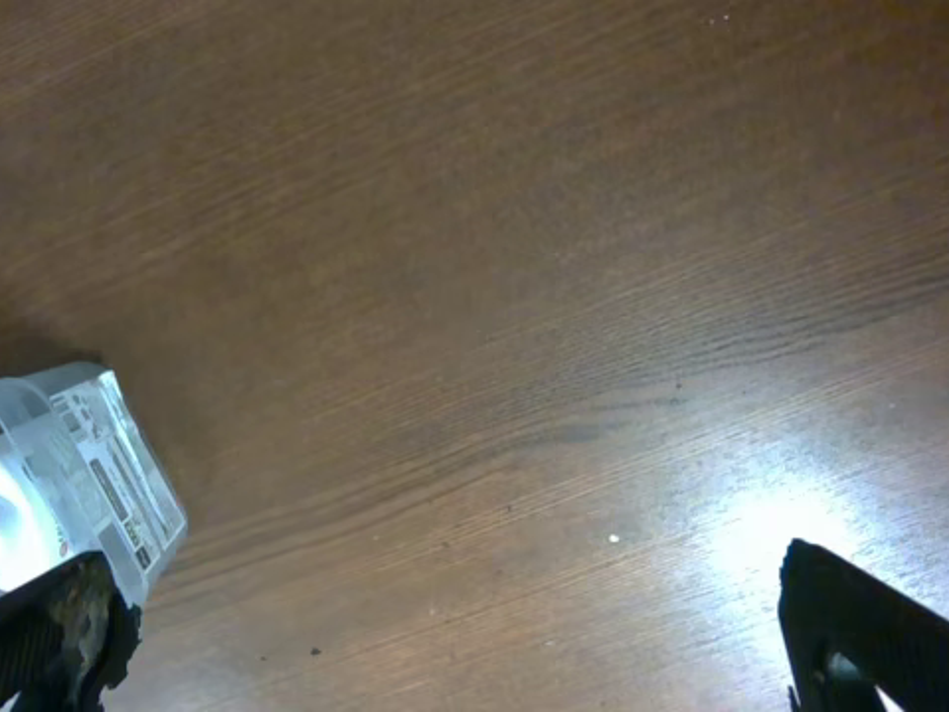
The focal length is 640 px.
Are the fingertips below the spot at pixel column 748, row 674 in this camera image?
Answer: no
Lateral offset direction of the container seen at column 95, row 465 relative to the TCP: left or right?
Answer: left
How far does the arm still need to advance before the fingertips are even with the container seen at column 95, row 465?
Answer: 169 mm
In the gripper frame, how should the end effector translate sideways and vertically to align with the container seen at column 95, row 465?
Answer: left: 149 mm; down: 95 mm
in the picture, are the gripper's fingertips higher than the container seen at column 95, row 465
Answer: no
